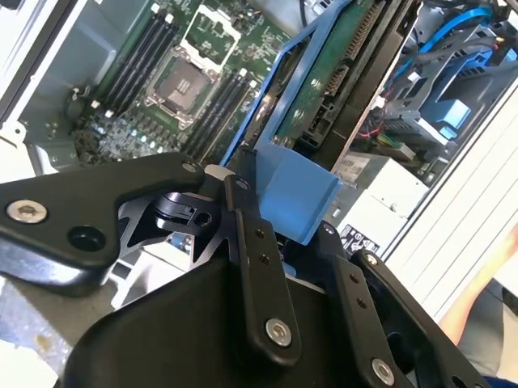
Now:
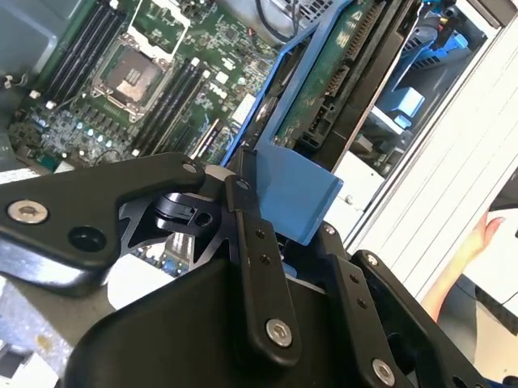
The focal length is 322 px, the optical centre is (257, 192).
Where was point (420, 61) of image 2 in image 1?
[463, 71]
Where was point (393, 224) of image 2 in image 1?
[427, 228]
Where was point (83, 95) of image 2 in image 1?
[137, 104]
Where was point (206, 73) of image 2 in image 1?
[253, 83]
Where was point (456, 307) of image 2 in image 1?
[484, 310]
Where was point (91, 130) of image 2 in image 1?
[143, 137]
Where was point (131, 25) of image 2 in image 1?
[184, 38]
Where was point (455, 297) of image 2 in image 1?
[483, 300]
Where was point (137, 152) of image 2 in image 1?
hidden
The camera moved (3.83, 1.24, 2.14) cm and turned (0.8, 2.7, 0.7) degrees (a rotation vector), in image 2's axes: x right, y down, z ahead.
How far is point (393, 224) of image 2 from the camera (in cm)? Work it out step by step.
Match in image 1: (427, 228)
Lens distortion: small
With the camera's turn undone = (427, 228) rotated by (-0.8, -2.7, -0.7) degrees = (409, 230)
Shift in x = 409 − 393 = 16 px
Pixels from centre = 409 − 257 = 152 px
Depth = (focal length × move right − pixels from centre × move ahead) / shift = (322 × 3.83 − 152 × 2.14) / 16 = (1233.26 − 325.28) / 16 = 907.98 / 16 = 56.7 cm
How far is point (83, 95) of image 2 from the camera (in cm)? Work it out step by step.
Match in image 1: (137, 104)
Lens distortion: small
With the camera's turn undone = (137, 104) rotated by (-0.8, -2.7, -0.7) degrees = (119, 109)
Shift in x = 119 − 83 = 36 px
Pixels from centre = 119 − 257 = -138 px
Depth = (focal length × move right − pixels from centre × move ahead) / shift = (322 × 3.83 − (-138) × 2.14) / 36 = (1233.26 − (-295.32)) / 36 = 1528.58 / 36 = 42.5 cm
